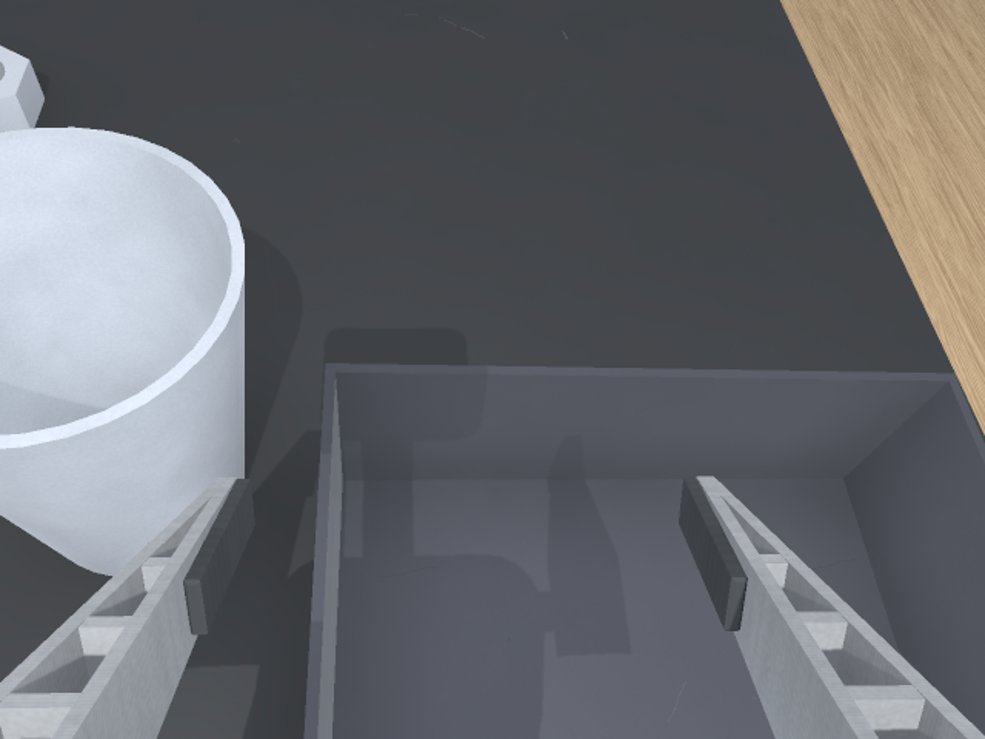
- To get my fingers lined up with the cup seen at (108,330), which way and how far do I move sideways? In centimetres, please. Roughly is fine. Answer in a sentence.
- To line the gripper up with the cup seen at (108,330), it needs to move 11 cm left.
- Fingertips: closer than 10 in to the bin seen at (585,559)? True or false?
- True
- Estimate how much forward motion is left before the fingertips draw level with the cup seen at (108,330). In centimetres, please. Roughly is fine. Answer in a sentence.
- To be level with the cup seen at (108,330), the gripper must still advance 12 cm.
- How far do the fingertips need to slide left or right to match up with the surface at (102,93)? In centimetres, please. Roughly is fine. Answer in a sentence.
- Lining my fingers up with the surface at (102,93) takes a sideways move of 16 cm left.
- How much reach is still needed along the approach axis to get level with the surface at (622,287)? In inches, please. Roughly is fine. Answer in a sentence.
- Ignoring sideways offset, the surface at (622,287) is ahead of the fingertips along the gripper's axis by 8 in.
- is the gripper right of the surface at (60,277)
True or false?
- True
